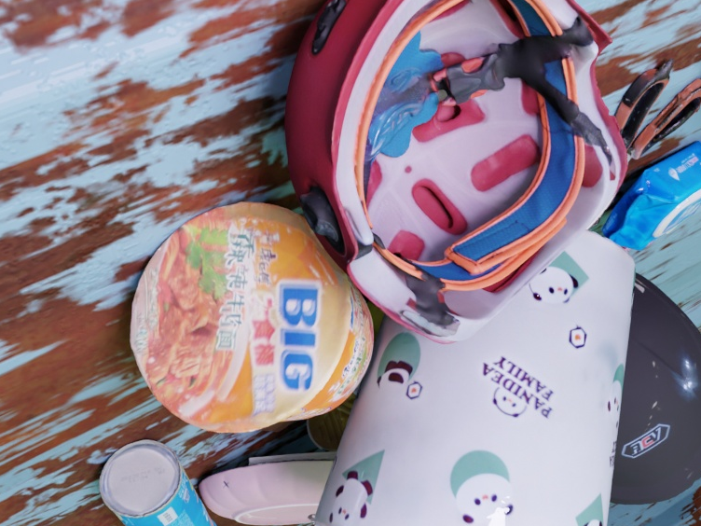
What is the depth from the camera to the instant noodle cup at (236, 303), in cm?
59.6
